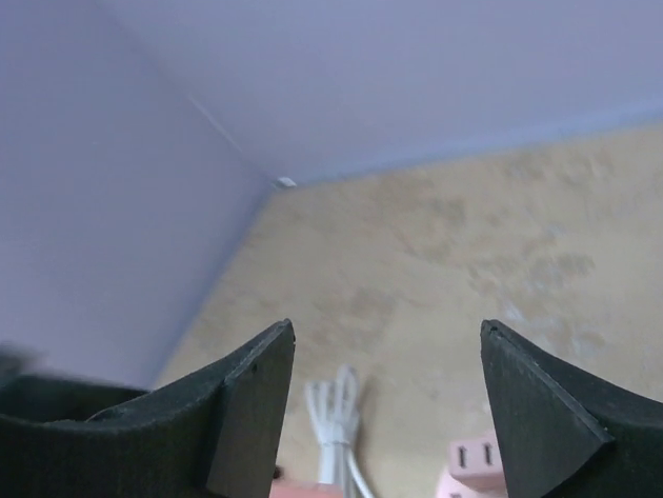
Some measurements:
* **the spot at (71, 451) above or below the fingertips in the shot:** below
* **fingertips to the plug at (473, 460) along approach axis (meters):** 0.023
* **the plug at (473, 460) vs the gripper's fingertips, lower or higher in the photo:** lower
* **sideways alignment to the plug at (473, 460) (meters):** right by 0.054
